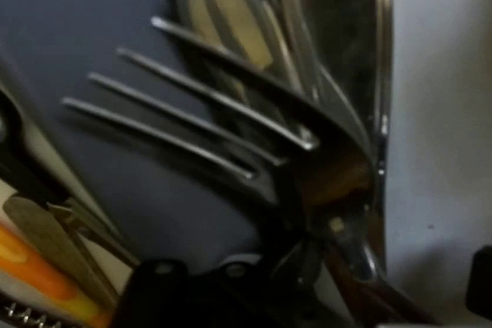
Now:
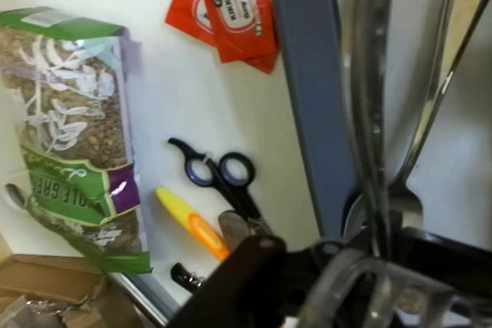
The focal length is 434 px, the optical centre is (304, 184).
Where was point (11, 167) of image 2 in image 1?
out of view
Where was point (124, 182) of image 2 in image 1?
out of view
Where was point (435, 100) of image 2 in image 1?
out of view
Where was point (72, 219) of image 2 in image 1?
out of view
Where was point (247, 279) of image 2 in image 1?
on the gripper
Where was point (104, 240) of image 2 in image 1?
out of view
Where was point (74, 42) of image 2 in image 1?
out of view
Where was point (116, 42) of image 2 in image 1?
out of view
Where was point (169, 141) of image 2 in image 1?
out of view
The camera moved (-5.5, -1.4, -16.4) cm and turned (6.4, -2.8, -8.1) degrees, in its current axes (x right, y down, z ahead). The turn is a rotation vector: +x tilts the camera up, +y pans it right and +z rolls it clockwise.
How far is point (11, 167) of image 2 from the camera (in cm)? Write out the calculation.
In image 1: out of view, so can't triangulate
Depth by eye ≈ 42.4 cm
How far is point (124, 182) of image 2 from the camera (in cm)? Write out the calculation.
In image 1: out of view, so can't triangulate
Depth by eye ≈ 33.8 cm
